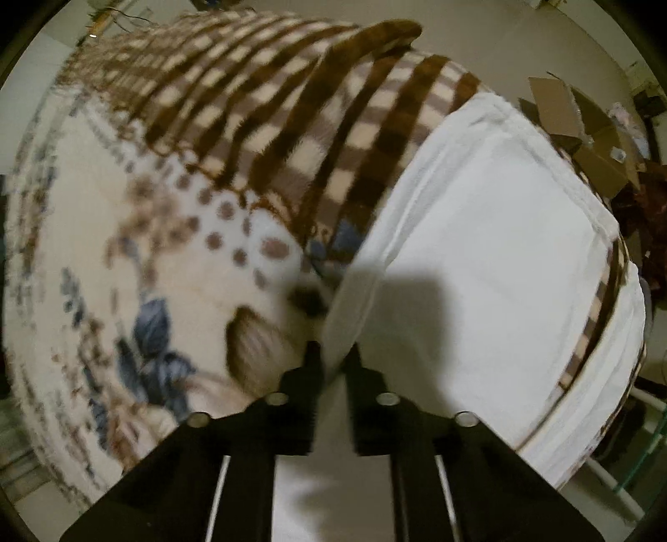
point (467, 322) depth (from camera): 10.5 centimetres.
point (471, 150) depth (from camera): 9.5 centimetres.
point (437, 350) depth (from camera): 10.8 centimetres.
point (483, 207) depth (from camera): 9.9 centimetres.
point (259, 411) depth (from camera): 6.9 centimetres.
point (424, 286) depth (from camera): 10.7 centimetres.
